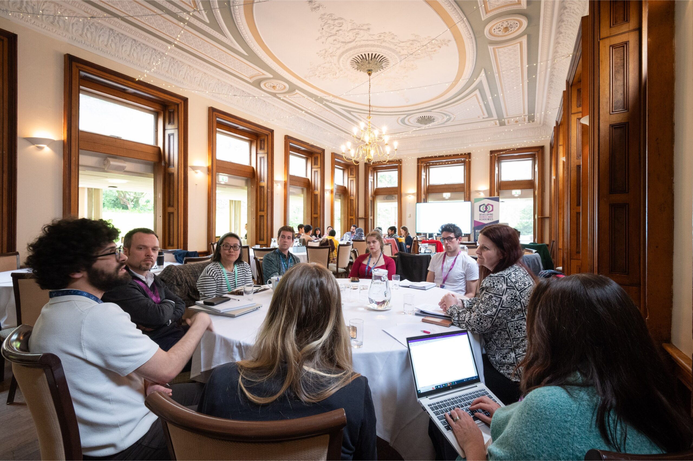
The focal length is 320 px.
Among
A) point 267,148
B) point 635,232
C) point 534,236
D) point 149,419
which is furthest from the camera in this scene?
point 534,236

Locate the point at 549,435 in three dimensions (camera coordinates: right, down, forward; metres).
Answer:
(0.44, 0.45, 0.71)

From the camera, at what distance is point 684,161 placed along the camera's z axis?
151cm

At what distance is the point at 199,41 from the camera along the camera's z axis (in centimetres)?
506

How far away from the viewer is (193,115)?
6.17 m

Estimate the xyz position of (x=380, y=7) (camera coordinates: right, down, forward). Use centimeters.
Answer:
(44, -291, 424)

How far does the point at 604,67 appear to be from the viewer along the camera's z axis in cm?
217

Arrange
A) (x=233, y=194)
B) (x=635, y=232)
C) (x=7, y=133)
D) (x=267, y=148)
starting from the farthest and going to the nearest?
1. (x=233, y=194)
2. (x=267, y=148)
3. (x=7, y=133)
4. (x=635, y=232)

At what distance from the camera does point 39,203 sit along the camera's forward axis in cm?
424

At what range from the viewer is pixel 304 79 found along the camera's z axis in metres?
6.42

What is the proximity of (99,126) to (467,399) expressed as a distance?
6.31m

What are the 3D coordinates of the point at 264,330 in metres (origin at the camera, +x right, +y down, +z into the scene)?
(-0.26, 0.31, 1.01)

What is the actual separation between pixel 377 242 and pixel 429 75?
4.38 m

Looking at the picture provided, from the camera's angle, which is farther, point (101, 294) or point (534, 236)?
point (534, 236)

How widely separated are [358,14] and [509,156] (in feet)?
23.8

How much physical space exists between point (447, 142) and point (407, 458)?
10194 millimetres

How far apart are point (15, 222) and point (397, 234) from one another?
8.84 m

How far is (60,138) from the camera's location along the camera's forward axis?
4414 mm

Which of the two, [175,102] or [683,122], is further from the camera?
[175,102]

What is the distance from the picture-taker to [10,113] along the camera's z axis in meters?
3.95

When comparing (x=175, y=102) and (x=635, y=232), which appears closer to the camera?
(x=635, y=232)

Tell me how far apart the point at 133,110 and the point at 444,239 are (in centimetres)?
570

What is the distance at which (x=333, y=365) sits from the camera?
955mm
